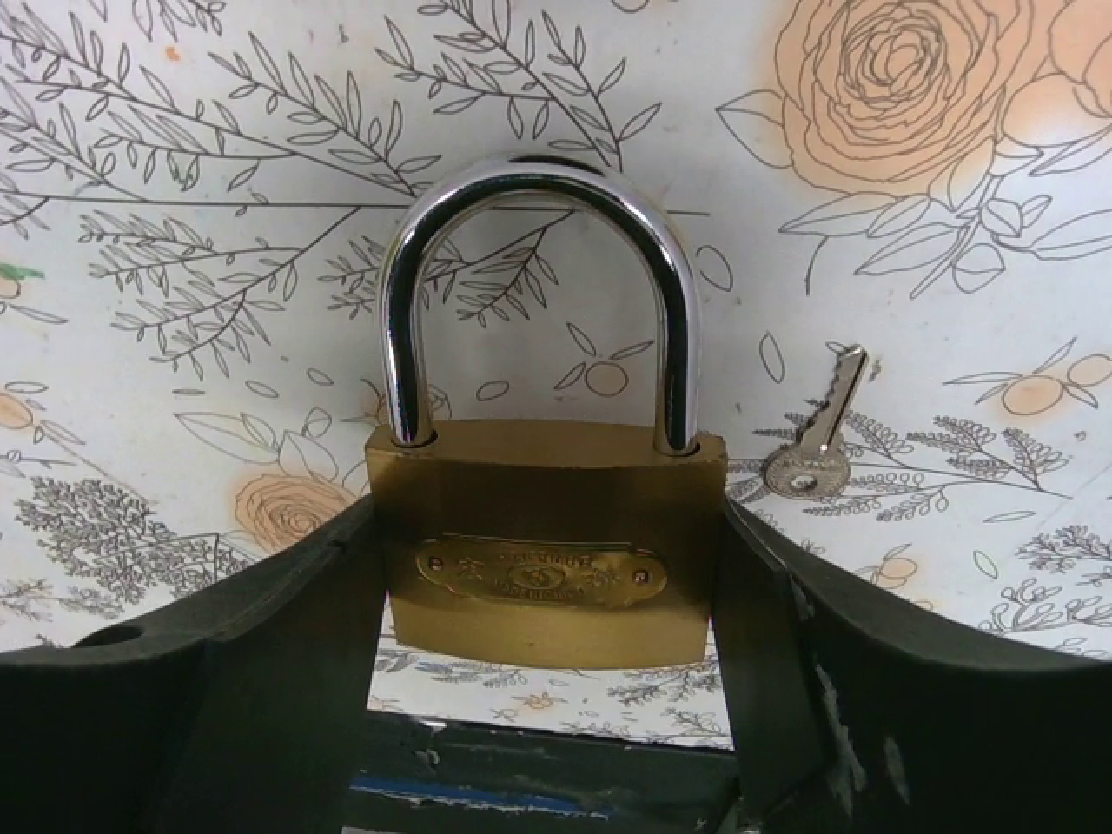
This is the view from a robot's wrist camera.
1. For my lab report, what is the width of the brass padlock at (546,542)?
55 millimeters
